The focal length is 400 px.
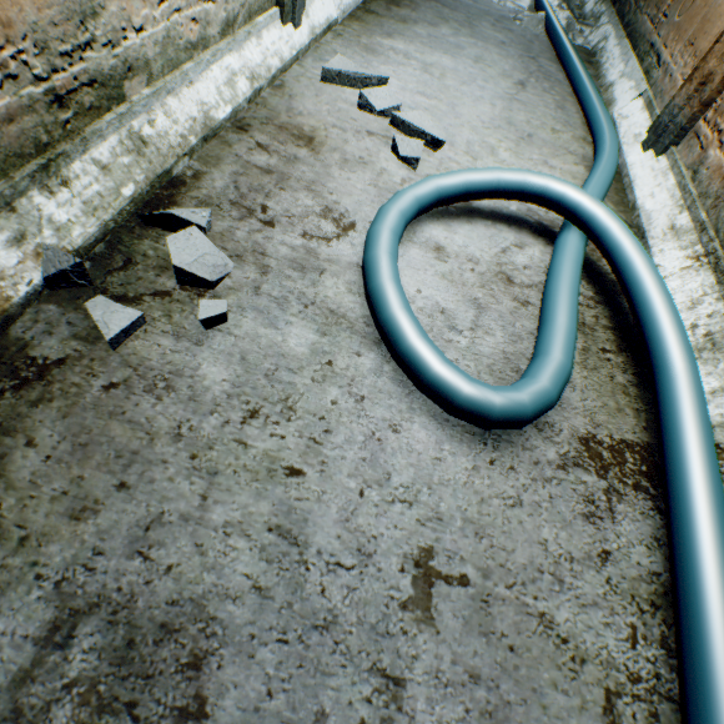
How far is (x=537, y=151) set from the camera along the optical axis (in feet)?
5.68

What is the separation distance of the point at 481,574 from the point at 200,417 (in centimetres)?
60

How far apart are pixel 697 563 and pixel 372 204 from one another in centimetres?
117

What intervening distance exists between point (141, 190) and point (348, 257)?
0.57 metres

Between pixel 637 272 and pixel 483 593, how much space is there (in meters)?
0.93

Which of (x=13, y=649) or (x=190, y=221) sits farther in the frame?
(x=190, y=221)

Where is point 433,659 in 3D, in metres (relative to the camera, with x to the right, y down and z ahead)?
(0.11, 0.47, 0.63)

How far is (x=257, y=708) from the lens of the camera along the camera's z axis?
56cm

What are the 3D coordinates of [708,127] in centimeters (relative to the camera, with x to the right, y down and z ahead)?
(126, -85, 146)

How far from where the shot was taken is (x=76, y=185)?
901mm

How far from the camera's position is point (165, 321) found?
34.5 inches

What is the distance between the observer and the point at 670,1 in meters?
2.08

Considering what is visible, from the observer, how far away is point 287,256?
1065 millimetres

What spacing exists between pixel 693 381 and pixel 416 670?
846mm

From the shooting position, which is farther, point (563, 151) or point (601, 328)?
point (563, 151)

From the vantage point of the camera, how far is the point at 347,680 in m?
0.60

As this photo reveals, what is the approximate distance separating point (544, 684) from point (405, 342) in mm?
635

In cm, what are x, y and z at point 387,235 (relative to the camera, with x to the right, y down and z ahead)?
(7, -33, 104)

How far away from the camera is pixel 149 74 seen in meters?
1.06

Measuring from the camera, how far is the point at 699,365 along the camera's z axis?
3.48 ft

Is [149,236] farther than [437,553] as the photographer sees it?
Yes

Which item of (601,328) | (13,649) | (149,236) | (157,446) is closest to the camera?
(13,649)

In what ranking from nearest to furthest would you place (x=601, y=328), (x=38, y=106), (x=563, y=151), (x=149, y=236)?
(x=38, y=106) < (x=149, y=236) < (x=601, y=328) < (x=563, y=151)
